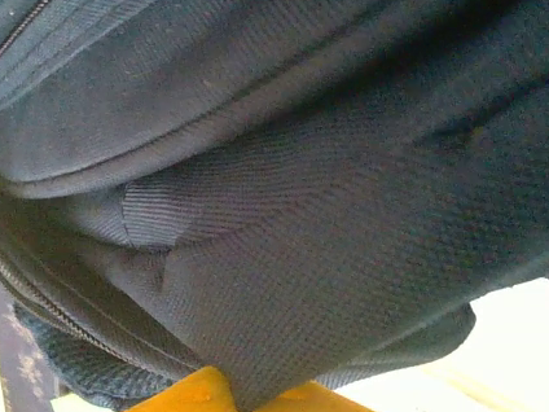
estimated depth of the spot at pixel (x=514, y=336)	122 millimetres
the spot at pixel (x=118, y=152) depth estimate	117 millimetres
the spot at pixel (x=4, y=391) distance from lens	378 millimetres
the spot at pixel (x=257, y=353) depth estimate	83 millimetres
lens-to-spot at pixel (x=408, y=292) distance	71 millimetres
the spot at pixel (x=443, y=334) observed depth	105 millimetres
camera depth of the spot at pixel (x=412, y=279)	71 millimetres
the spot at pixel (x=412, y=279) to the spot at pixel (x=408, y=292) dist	2 millimetres
